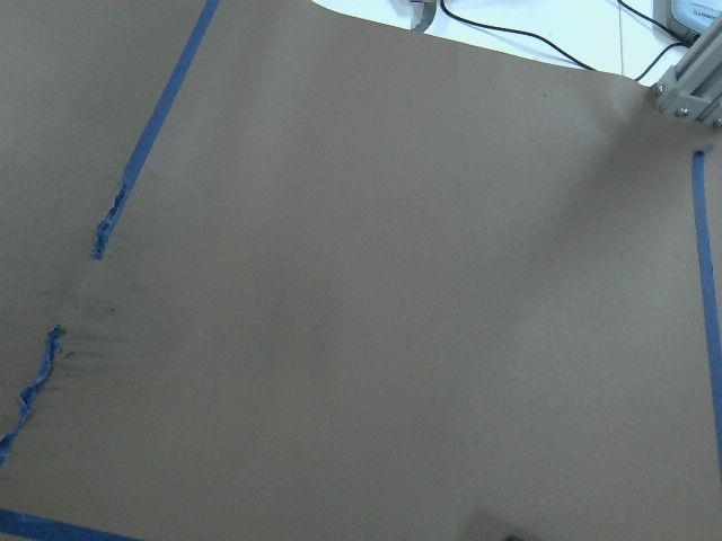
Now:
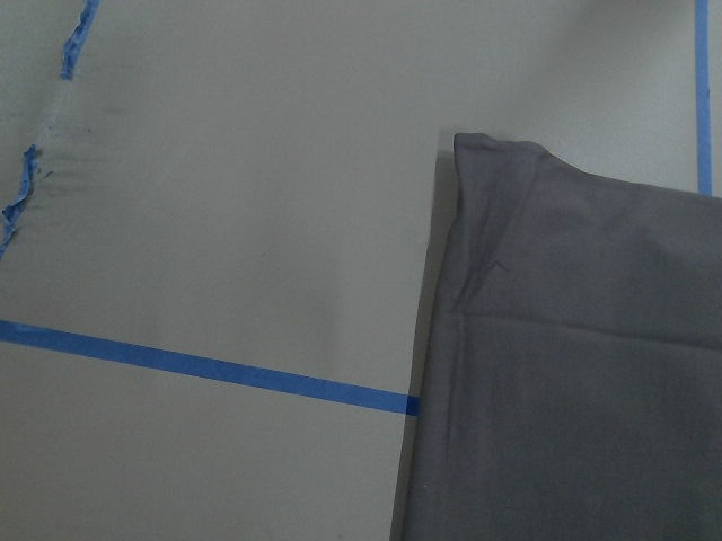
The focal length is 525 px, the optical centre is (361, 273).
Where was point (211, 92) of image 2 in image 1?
[232, 272]
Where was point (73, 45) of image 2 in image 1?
[106, 226]
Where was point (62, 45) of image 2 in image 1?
[95, 226]
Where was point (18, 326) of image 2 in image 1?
[22, 517]
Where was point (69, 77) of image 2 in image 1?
[99, 257]
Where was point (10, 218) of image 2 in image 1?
[27, 399]
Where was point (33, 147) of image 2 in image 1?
[57, 326]
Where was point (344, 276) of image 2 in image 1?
[355, 464]
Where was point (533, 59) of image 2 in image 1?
[538, 237]
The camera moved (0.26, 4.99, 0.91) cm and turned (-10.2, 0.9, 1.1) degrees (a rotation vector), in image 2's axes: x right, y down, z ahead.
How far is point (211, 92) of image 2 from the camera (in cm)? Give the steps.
Same point in image 1: (232, 272)
Lens distortion: small
Without the rotation = (232, 272) rotated by (10.2, -0.9, -1.1) degrees = (220, 180)
Parallax in y = 180 - 92 = 88 px
Pixels from centre = 180 - 273 = -93 px
Depth = (focal length * move down - pixels from centre * move ahead) / parallax = (525 * 4.99 - (-93) * 0.91) / 88 = (2619.75 - (-84.63)) / 88 = 2704.38 / 88 = 30.7 cm
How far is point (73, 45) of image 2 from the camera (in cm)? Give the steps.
Same point in image 1: (106, 226)
Lens distortion: small
Without the rotation = (106, 226) rotated by (10.2, -0.9, -1.1) degrees = (86, 134)
Parallax in y = 134 - 45 = 89 px
Pixels from centre = 134 - 273 = -139 px
Depth = (focal length * move down - pixels from centre * move ahead) / parallax = (525 * 4.99 - (-139) * 0.91) / 89 = (2619.75 - (-126.49)) / 89 = 2746.24 / 89 = 30.9 cm
